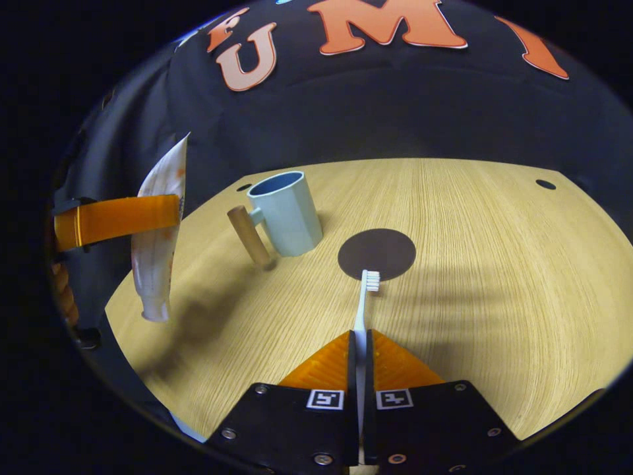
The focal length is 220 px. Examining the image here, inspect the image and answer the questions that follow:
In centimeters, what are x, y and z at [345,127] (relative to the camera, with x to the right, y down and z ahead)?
(6.1, -32.8, 48.5)

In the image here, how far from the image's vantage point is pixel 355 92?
390 mm

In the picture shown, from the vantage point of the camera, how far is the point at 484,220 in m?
0.216

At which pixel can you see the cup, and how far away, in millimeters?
[285,213], 227 millimeters

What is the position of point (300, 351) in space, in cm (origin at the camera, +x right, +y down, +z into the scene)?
(-1.9, 11.0, 15.7)

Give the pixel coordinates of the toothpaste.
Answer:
(158,233)

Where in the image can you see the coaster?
(377, 253)

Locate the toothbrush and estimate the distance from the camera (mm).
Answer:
(361, 320), 143 mm

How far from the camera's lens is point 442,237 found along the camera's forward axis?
0.219 m

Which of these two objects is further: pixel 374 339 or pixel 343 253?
pixel 343 253

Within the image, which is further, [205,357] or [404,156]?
[404,156]

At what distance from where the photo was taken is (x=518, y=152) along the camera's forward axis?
0.283 meters

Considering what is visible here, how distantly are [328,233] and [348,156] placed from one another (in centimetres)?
37.4

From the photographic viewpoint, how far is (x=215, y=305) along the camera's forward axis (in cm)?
23.5

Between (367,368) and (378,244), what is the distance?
0.566 ft

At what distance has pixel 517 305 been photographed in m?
0.114

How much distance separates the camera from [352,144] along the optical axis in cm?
51.7

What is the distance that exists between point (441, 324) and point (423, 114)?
48.0cm

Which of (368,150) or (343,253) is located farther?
(368,150)

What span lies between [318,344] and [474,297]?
147 millimetres

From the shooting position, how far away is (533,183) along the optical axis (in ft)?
0.801
